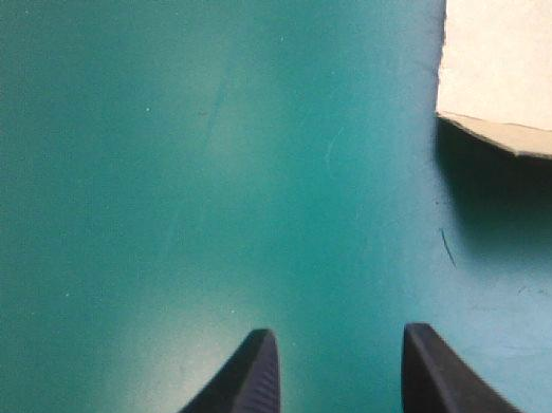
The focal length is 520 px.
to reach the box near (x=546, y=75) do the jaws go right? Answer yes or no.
yes
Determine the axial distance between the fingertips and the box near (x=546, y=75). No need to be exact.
roughly 7 in
